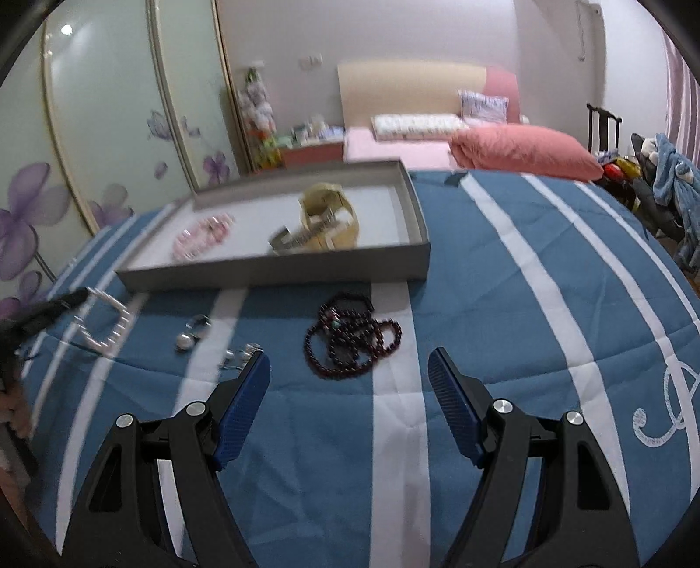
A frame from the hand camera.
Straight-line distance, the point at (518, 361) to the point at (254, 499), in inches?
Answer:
6.7 inches
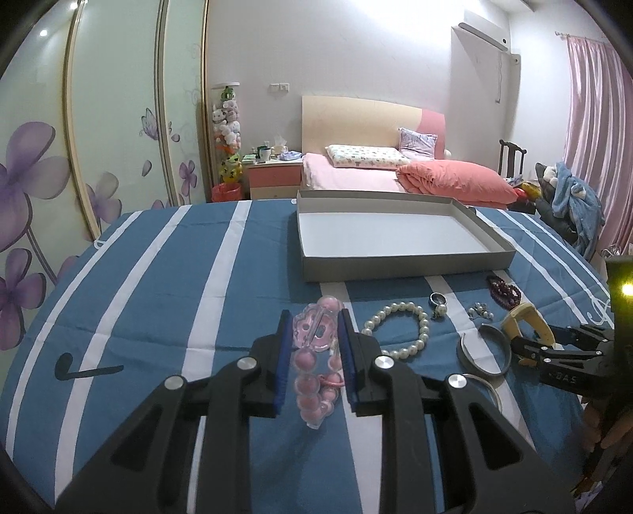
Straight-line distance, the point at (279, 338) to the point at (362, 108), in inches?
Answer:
91.2 inches
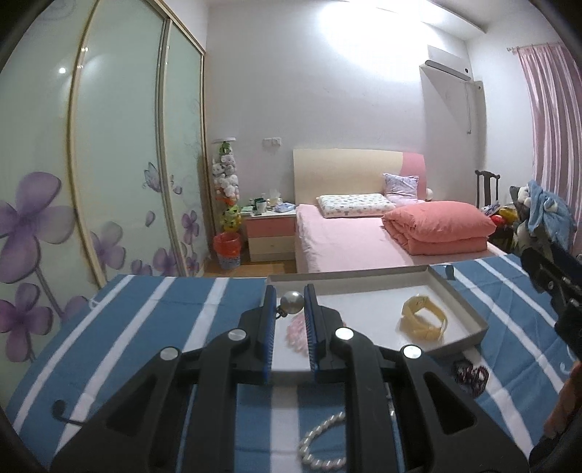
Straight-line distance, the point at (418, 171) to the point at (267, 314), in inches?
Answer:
100.7 inches
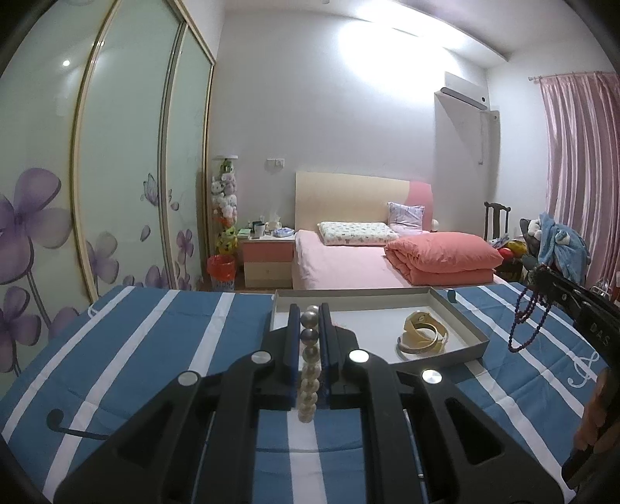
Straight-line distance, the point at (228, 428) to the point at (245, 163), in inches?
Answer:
91.4 inches
